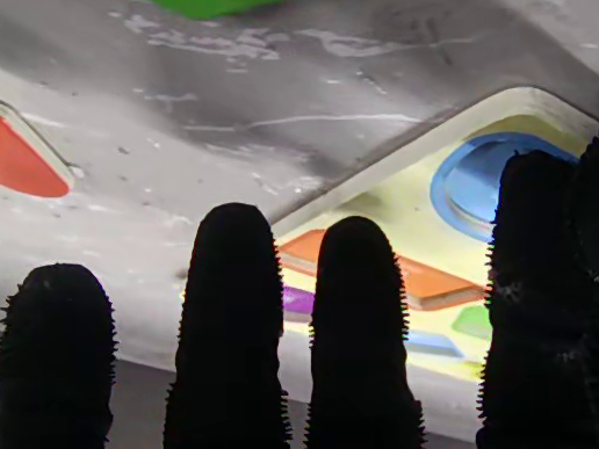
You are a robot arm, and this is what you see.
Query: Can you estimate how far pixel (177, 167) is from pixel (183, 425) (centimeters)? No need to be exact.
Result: 7 centimeters
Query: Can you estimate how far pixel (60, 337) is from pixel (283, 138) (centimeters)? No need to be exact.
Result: 6 centimeters
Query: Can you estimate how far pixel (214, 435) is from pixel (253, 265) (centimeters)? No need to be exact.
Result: 3 centimeters
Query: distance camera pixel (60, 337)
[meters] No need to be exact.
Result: 0.10 meters
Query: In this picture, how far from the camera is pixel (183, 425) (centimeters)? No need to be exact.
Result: 10 centimeters
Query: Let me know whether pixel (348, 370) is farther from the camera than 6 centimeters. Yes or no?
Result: yes
